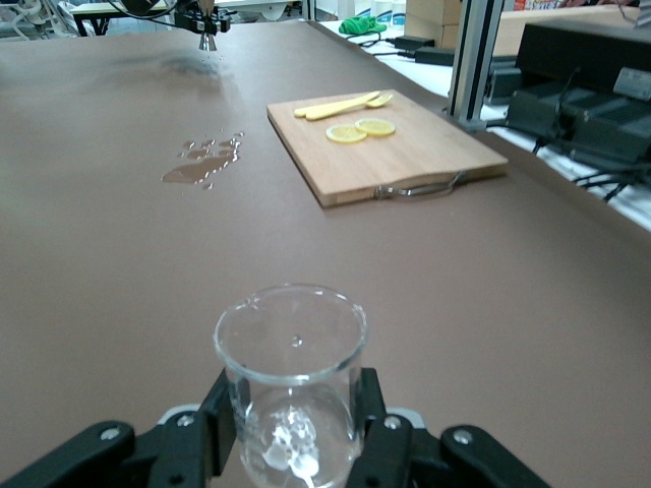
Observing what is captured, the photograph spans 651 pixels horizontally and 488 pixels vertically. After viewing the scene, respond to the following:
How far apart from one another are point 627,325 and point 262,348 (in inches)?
11.08

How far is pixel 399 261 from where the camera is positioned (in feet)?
1.161

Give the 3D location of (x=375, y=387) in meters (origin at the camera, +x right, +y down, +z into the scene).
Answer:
(0.017, 0.050, 0.139)

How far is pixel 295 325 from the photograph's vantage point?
0.155 meters

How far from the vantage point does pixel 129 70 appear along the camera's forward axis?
974 mm

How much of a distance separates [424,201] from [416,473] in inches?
14.12

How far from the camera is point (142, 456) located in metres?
0.105

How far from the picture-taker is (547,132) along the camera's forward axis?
53.6cm

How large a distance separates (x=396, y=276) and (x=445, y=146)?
25.0 centimetres

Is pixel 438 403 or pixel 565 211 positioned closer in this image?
pixel 438 403

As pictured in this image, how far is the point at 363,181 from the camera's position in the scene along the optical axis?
441mm

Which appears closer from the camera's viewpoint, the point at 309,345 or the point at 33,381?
the point at 309,345

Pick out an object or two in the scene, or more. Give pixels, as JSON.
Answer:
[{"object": "upright clear glass beaker", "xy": [292, 377]}]

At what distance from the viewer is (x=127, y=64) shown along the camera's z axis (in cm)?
103.9

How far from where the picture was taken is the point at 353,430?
137mm

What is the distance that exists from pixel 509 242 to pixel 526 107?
0.304 m

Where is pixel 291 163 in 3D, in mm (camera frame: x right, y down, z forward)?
(-49, -110, 524)
